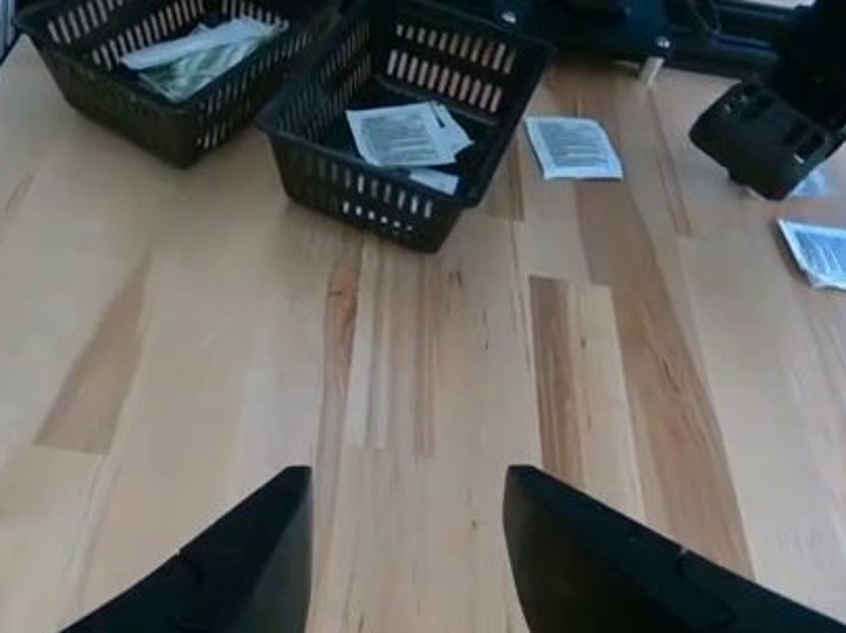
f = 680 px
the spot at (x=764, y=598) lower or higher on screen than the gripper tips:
lower
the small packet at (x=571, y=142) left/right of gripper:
right
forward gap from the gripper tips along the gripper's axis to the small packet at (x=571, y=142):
346mm
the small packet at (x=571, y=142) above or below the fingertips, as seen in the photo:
above
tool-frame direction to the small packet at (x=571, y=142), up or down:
up
